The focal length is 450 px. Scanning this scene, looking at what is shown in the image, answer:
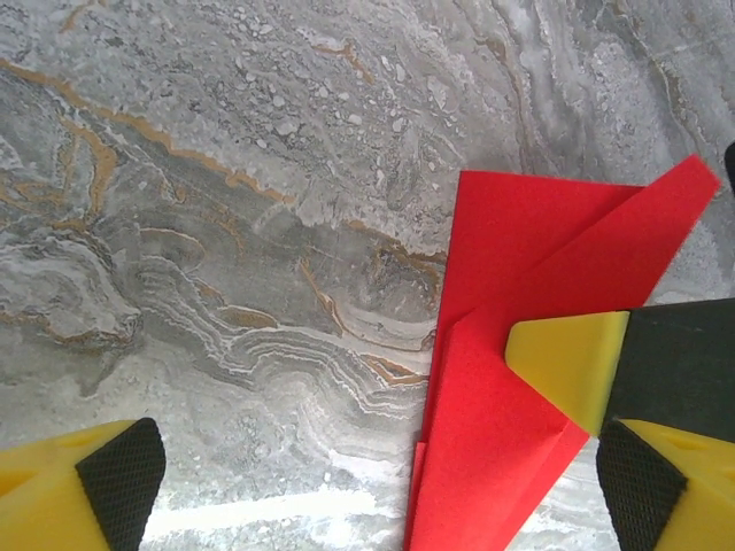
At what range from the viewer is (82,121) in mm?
106

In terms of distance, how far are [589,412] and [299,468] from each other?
8.5 centimetres

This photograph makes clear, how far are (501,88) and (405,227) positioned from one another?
68 millimetres

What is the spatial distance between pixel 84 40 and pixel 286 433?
0.377 feet

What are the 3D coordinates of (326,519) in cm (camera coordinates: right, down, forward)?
(-1.5, 7.7, 14.2)

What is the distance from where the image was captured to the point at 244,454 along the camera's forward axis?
129 millimetres

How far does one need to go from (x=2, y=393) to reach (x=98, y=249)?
38 millimetres

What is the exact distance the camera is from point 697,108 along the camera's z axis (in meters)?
0.236

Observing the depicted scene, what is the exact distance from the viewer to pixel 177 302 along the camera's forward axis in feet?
0.388

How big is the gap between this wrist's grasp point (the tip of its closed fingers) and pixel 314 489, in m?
0.060

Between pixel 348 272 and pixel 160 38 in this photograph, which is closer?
pixel 160 38

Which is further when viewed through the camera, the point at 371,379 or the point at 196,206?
the point at 371,379

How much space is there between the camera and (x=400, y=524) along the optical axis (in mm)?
156

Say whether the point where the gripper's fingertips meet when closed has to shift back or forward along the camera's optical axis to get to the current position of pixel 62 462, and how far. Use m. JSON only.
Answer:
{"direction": "back", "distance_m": 0.021}

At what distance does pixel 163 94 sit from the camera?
0.375 feet

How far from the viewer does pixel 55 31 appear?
4.05 inches

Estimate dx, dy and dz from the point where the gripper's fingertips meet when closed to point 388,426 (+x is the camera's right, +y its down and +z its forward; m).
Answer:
(0.004, 0.016, 0.059)

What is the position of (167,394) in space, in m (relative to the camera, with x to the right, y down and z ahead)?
(-0.054, 0.031, 0.118)

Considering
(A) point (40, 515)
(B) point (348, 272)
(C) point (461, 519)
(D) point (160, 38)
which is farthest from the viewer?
(C) point (461, 519)

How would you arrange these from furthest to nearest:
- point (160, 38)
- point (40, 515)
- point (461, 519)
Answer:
point (461, 519), point (160, 38), point (40, 515)

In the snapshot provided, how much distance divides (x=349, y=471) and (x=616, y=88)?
7.80 inches

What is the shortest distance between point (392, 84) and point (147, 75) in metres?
0.073

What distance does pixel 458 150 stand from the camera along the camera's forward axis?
16.1 cm

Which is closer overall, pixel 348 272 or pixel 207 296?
pixel 207 296

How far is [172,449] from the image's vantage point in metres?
0.119

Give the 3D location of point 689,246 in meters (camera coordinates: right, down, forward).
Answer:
(0.170, -0.016, 0.239)

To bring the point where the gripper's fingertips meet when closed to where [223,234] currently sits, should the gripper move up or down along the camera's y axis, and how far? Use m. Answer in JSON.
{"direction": "up", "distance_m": 0.046}
